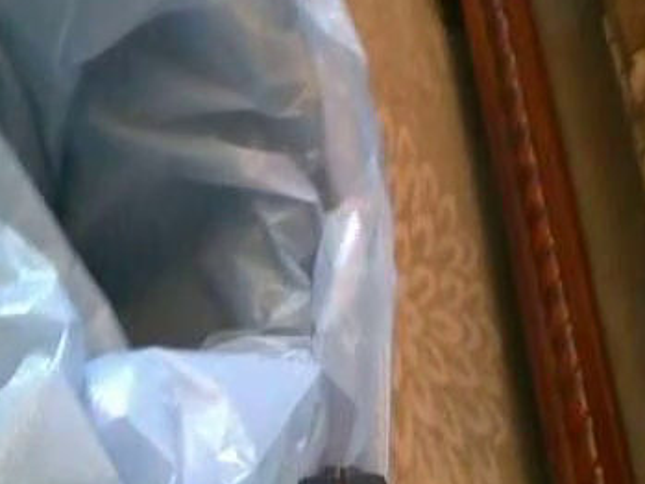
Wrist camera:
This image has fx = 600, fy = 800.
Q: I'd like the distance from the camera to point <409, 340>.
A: Approx. 0.687 meters.
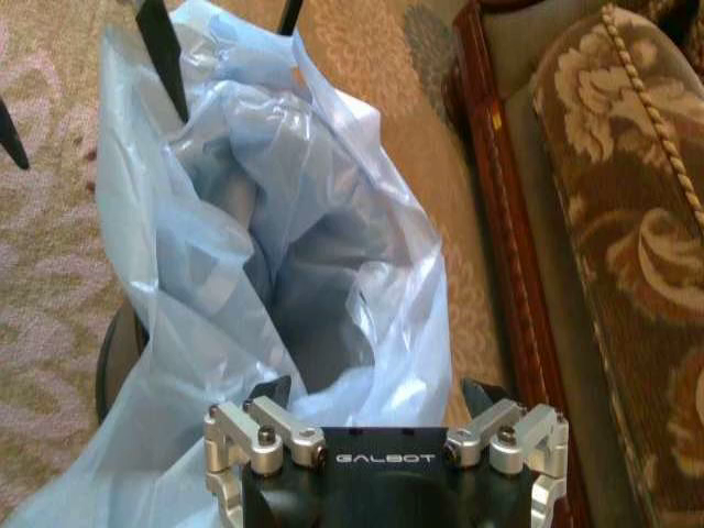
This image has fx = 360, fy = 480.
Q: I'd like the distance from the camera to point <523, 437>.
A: Approx. 0.125 meters.
